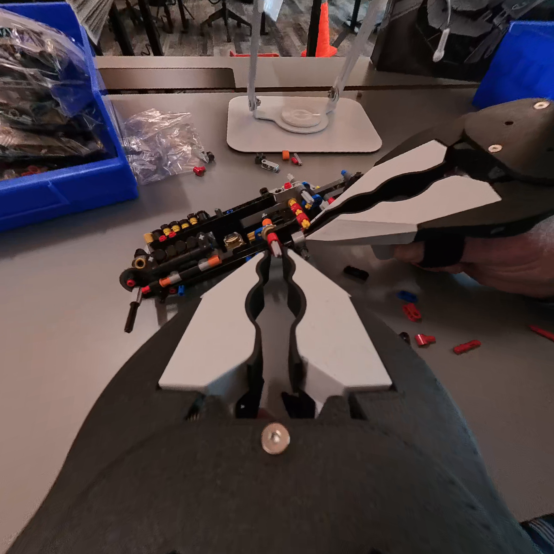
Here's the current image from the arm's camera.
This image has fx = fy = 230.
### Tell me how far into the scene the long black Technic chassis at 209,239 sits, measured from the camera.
Estimated at 6.7 inches.

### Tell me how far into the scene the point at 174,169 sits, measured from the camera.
Estimated at 11.4 inches.

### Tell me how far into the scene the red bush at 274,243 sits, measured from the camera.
Estimated at 5.9 inches.

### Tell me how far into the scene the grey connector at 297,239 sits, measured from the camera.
Estimated at 6.1 inches.

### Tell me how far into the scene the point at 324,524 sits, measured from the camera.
Estimated at 1.5 inches.

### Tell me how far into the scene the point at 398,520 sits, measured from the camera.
Estimated at 1.5 inches.

